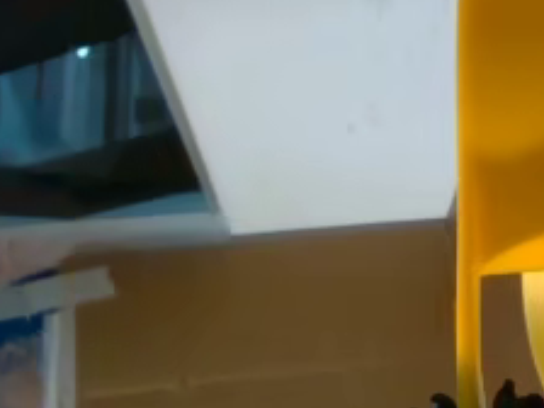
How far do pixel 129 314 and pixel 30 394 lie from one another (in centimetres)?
17.3

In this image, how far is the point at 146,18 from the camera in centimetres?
76.7

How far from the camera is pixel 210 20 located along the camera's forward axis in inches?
30.18

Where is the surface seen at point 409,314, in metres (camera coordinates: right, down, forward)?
(0.219, 0.176, 1.243)

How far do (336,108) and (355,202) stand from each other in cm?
31.6

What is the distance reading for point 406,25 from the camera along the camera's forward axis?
76.3cm

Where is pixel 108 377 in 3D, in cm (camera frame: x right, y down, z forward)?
(-23.0, 25.6, 125.6)

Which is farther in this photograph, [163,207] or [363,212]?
[163,207]

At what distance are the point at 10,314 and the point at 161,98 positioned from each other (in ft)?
1.620

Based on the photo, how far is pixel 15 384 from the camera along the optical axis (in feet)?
4.158

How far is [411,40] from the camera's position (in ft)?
2.582

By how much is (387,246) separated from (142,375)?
41.8cm

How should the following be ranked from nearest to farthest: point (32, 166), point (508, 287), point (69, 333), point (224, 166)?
point (508, 287)
point (224, 166)
point (32, 166)
point (69, 333)

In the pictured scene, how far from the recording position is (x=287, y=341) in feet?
4.087

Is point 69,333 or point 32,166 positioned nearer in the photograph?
point 32,166

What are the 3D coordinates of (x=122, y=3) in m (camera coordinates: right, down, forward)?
(-0.138, -0.195, 0.812)

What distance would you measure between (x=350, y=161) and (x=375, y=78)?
0.725 ft

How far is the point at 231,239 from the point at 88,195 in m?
0.225

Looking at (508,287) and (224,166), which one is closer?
(508,287)

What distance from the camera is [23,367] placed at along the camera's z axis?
1.275m

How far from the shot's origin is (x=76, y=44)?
0.890 meters

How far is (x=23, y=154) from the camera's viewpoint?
1161 mm

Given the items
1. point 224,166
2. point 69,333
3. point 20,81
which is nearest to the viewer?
point 20,81
